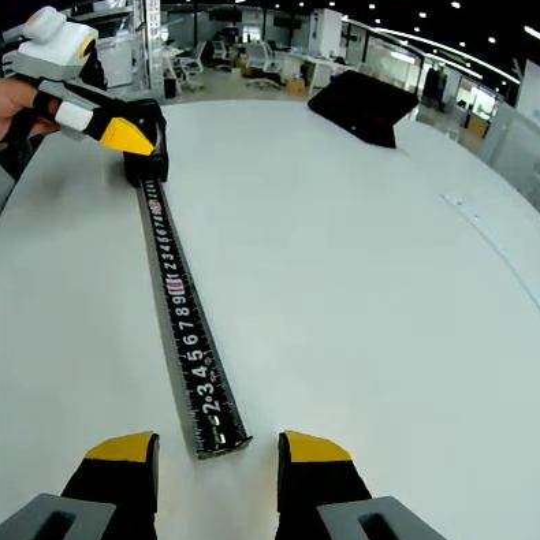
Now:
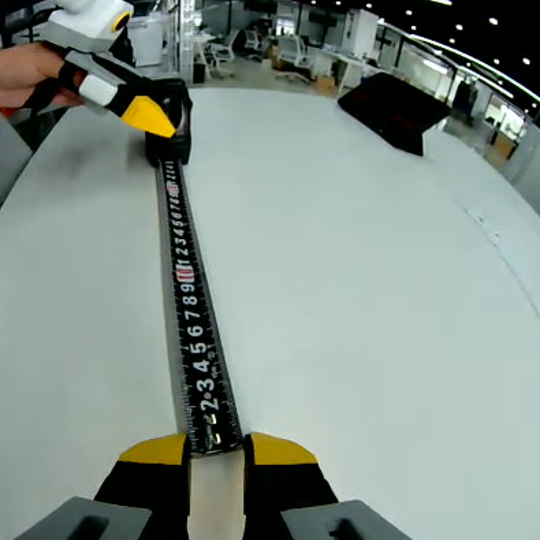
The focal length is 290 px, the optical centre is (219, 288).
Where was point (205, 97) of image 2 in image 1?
[178, 113]
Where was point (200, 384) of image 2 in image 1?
[200, 389]
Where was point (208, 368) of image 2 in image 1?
[206, 373]
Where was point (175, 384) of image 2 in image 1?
[177, 390]
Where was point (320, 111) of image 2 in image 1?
[292, 116]
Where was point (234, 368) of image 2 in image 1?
[232, 372]
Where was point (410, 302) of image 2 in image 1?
[395, 291]
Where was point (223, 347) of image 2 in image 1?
[219, 353]
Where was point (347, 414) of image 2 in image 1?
[345, 404]
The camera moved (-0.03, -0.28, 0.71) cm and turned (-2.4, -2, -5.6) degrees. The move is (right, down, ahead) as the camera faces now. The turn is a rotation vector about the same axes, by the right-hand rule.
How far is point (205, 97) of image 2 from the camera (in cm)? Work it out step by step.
In image 1: (178, 113)
Lens distortion: too large to triangulate
Depth ≈ 46.3 cm
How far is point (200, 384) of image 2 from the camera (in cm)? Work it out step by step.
In image 1: (200, 389)
Lens distortion: small
Corrected for the turn = (200, 389) rotated by (2.4, 2, 5.6) degrees = (201, 374)
Shift in y = 374 - 384 = -10 px
Pixels from centre = 374 - 288 = 86 px
Depth = (focal length * move down - pixels from centre * move ahead) / shift = (290 * (-0.28) - 86 * 0.71) / (-10) = (-81.2 - 61.06) / (-10) = -142.26 / (-10) = 14.2 cm
